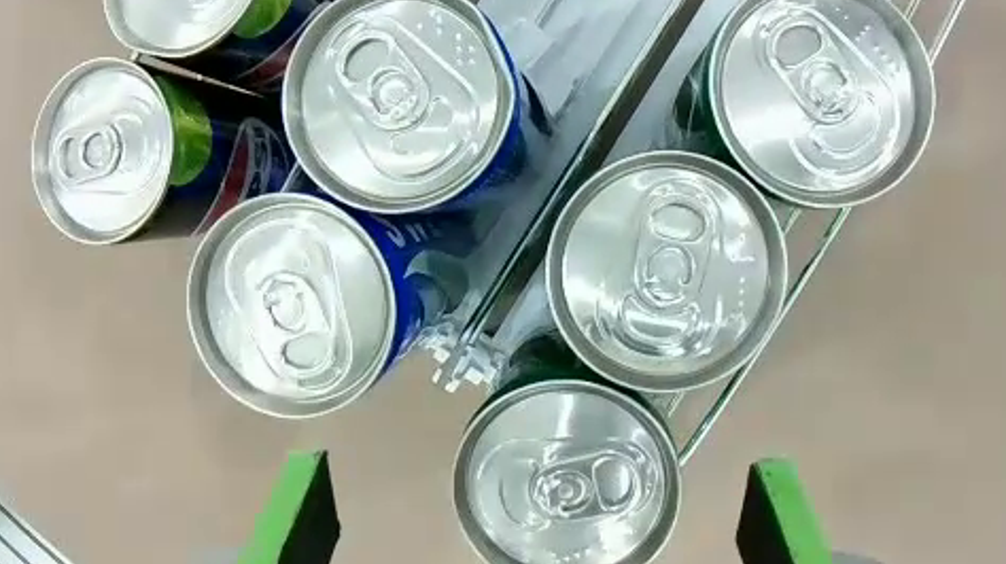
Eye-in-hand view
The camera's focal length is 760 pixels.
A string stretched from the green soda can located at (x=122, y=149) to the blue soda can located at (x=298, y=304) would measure 0.072 metres.
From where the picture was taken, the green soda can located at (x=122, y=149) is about 0.185 metres away.
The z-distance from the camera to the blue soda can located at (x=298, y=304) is 0.166 metres.
